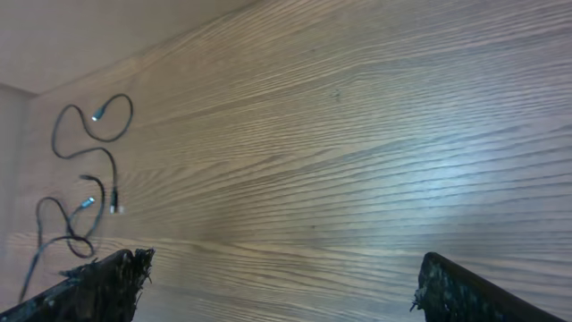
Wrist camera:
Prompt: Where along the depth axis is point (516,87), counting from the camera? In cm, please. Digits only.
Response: 28.0

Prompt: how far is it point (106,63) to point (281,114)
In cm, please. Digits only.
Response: 48.9

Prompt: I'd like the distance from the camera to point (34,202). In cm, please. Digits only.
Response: 72.9

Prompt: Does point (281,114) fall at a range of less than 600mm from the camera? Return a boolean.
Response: True

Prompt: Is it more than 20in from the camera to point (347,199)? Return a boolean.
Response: False

